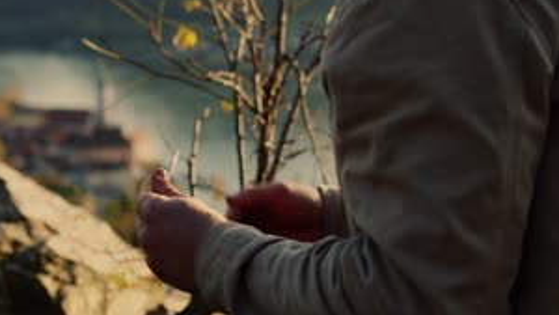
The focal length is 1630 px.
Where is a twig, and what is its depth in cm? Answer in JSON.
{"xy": [148, 68], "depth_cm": 221.8}
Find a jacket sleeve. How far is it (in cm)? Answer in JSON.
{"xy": [334, 211], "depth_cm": 155.8}
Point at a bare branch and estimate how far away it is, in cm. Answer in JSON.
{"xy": [196, 150], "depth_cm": 224.7}
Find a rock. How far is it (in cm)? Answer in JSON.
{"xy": [27, 273], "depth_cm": 231.8}
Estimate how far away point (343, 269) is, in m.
1.271
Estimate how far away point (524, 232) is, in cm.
126.5
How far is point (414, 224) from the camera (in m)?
1.231
